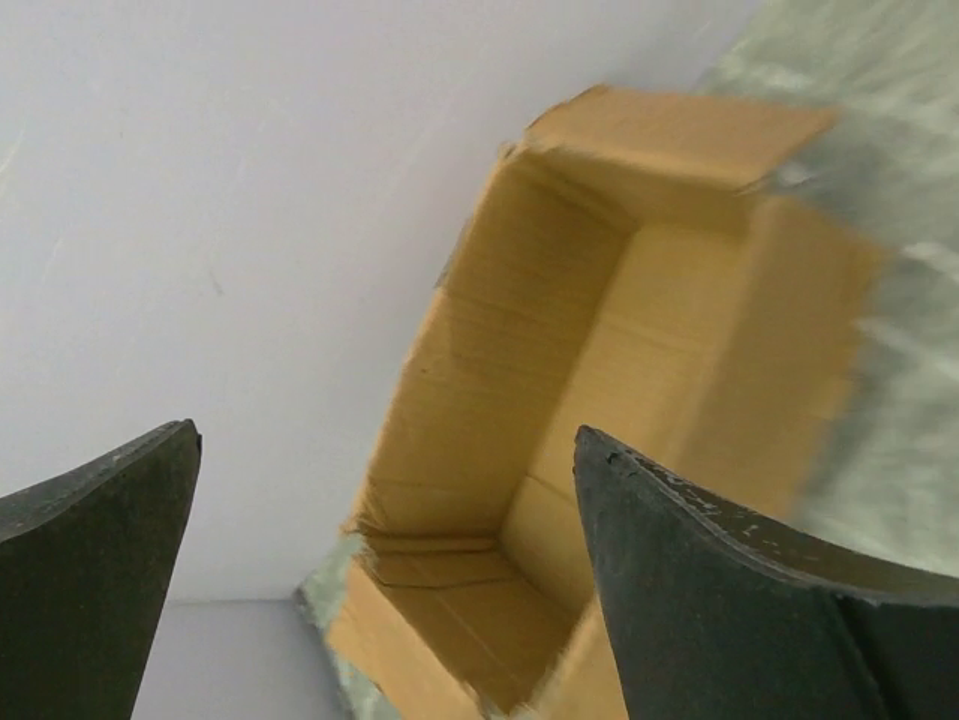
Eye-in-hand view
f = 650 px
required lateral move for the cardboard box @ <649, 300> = Right.
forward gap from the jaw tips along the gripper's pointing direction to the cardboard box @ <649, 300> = 203mm.
